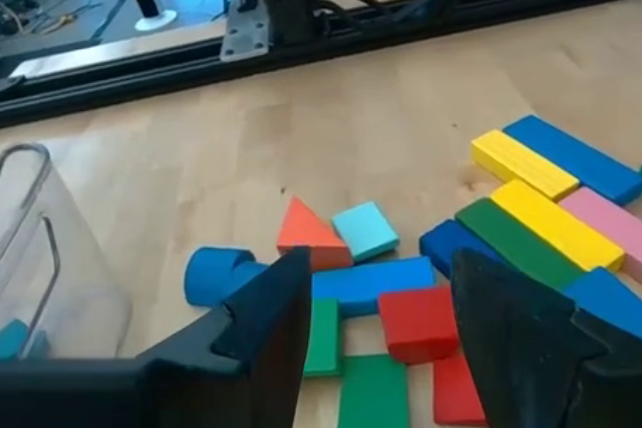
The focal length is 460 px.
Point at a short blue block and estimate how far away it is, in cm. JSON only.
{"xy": [355, 283], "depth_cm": 23.9}
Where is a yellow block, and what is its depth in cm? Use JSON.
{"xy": [568, 234], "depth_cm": 24.0}
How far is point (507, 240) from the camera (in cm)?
24.5
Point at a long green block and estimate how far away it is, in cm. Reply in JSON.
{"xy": [373, 408], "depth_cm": 19.0}
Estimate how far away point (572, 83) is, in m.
0.367
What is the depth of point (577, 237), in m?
0.238
